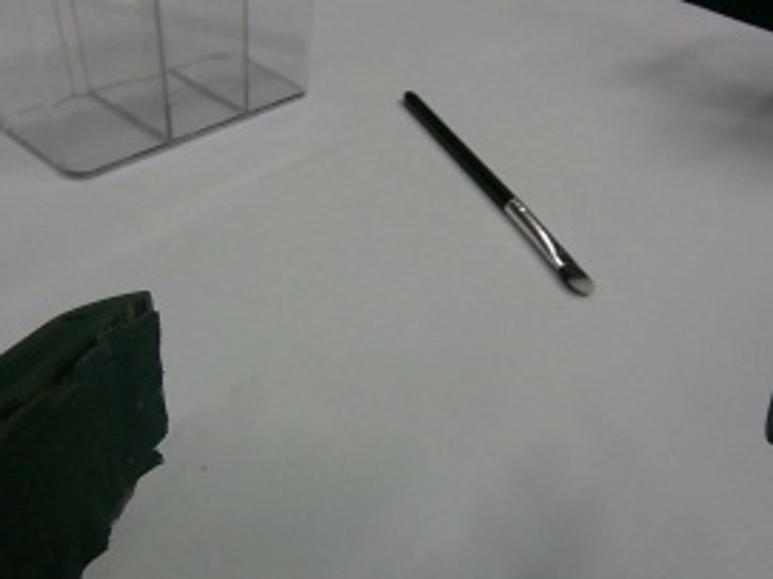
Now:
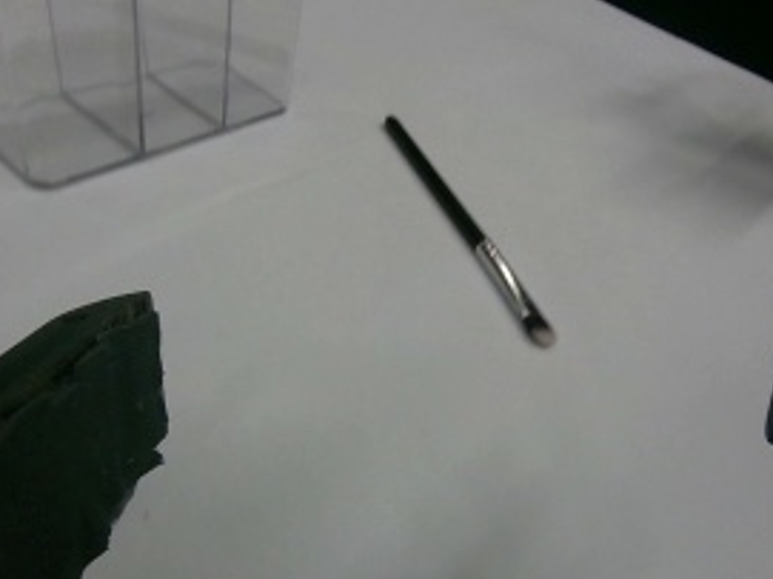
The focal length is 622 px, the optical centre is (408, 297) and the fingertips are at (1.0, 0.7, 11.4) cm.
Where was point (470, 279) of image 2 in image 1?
[500, 235]
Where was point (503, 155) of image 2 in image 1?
[524, 122]
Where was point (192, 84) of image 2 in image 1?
[213, 75]
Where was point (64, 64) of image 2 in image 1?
[91, 65]
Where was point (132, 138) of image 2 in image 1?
[160, 127]
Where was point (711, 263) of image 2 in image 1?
[747, 213]
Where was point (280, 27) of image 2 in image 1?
[295, 19]
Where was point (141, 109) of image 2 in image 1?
[167, 101]
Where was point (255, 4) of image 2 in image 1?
[269, 1]
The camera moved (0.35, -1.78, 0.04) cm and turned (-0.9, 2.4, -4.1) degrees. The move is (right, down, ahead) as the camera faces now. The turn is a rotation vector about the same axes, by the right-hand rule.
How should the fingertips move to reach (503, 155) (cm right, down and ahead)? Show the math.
In image 1: (524, 122)
Lens distortion: small
Corrected for the turn = (524, 122) rotated by (0.9, -2.4, 4.1) degrees = (510, 121)
Disparity in y = 121 - 155 = -34 px
Pixels from centre = 121 - 297 = -176 px
Depth = (focal length × move down - pixels from centre × move ahead) / disparity = (622 × (-1.78) - (-176) × 0.04) / (-34) = (-1107.16 - (-7.04)) / (-34) = -1100.12 / (-34) = 32.4 cm
Right of the camera = (x - centre x) × depth / focal length = (503 - 408) × 32.4 / 622 = 4.9 cm
Down from the camera = (y - centre y) × depth / focal length = (155 - 297) × 32.4 / 622 = -7.4 cm
From the fingertips = (right, down, depth) - fingertips = (4.9, -7.4, 32.4) - (1.0, 0.7, 11.4) = (3.9, -8.1, 21.0) cm
Between the fingers? no
